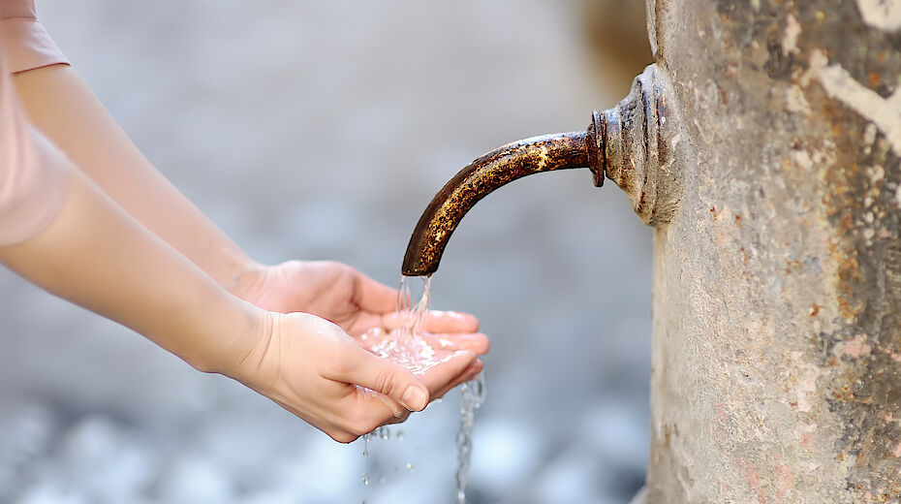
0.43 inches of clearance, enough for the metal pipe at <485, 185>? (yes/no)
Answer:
no
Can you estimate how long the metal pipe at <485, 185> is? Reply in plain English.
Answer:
It's 5.8 inches long.
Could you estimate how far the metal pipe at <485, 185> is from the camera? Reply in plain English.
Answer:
Somewhere near 34.4 inches.
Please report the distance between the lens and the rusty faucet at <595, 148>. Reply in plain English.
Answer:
That's 33.2 inches.
